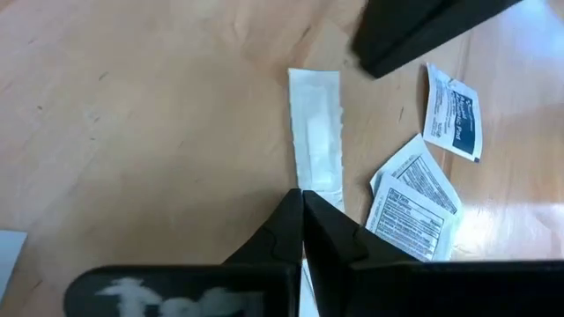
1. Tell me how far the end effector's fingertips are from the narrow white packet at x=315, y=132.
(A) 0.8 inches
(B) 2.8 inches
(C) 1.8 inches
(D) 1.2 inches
(D)
